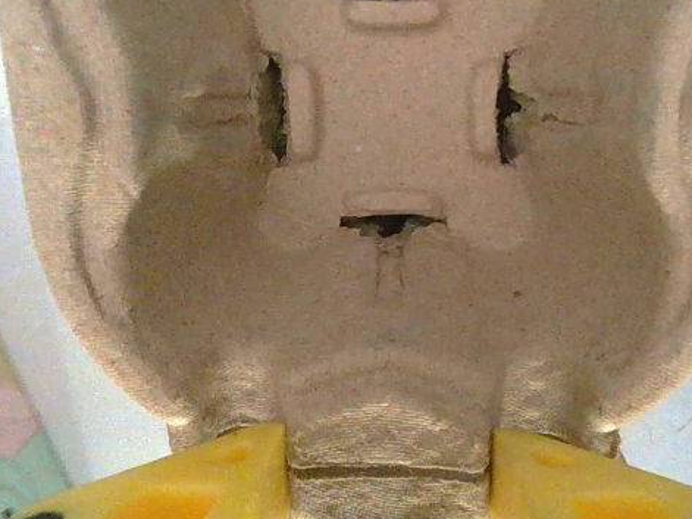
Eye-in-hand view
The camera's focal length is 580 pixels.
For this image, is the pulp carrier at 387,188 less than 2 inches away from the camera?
No
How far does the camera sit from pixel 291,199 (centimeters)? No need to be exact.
Around 13 centimeters.
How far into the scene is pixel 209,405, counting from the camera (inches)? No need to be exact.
It's 4 inches away.
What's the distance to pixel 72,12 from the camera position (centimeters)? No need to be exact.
Maybe 8 centimeters.
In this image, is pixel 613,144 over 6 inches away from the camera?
No
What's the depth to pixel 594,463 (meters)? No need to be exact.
Pixel 594,463 sits about 0.08 meters away.
